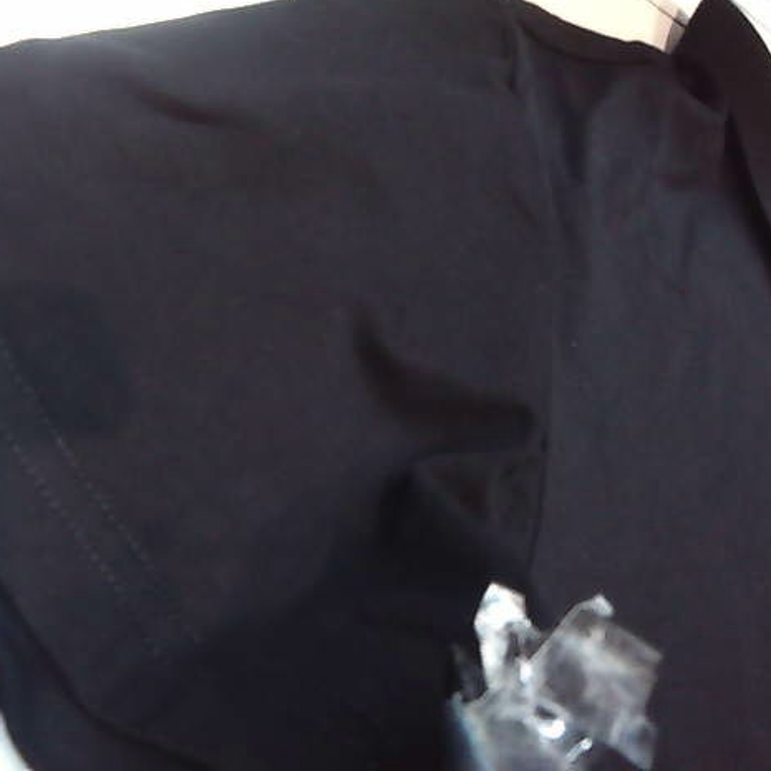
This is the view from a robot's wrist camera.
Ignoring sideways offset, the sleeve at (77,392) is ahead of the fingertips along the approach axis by 4 centimetres.
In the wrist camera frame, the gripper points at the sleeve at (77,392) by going up.
